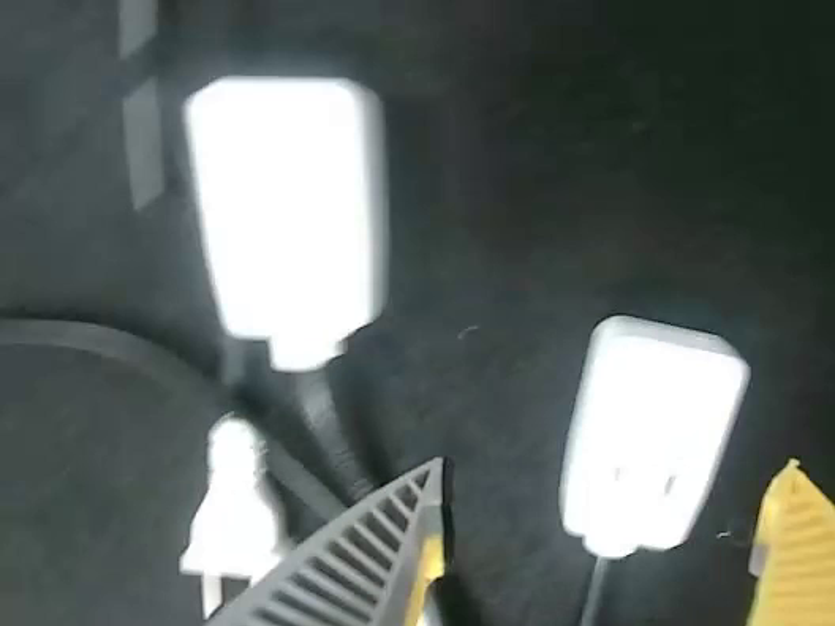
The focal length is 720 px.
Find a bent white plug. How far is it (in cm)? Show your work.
Position in the image: (238, 528)
Edge pixels: (196, 510), (284, 530)
Apparent span = √((284 − 196)² + (530 − 510)²) = 90 px
Real span ≈ 2.2 cm
Depth = focal length × real span / apparent span = 720 × 2.2 / 90 = 17.6 cm
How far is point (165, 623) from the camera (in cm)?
19.9
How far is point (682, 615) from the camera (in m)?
0.19
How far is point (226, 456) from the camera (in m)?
0.18
